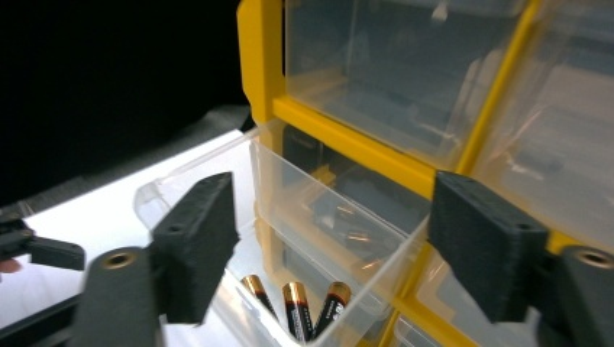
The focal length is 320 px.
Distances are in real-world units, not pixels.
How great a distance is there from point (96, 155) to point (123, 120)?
6.86 inches

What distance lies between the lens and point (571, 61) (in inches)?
4.02

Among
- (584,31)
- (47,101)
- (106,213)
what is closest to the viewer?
(584,31)

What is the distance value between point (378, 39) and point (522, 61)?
6.3 centimetres

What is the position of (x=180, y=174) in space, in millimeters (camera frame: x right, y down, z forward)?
(-70, 1, 175)

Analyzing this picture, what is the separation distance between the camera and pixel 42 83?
0.966m

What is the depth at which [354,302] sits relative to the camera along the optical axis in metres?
0.116

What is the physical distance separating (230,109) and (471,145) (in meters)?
1.731

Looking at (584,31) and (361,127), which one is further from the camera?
(361,127)

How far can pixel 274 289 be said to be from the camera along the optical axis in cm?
33.3

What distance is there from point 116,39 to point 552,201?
4.194 ft

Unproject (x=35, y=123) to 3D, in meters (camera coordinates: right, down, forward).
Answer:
(-0.881, -0.161, 1.015)

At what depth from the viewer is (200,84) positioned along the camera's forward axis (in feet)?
4.730

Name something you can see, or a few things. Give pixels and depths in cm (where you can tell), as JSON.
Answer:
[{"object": "pulled-out clear drawers", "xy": [319, 210]}, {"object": "batteries", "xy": [299, 308]}, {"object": "open drawer", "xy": [245, 250], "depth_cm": 37.2}]

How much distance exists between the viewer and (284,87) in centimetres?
20.5

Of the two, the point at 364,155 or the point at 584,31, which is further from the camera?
the point at 364,155

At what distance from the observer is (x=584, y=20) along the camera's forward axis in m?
0.096

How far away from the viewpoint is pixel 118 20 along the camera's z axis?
3.385 ft
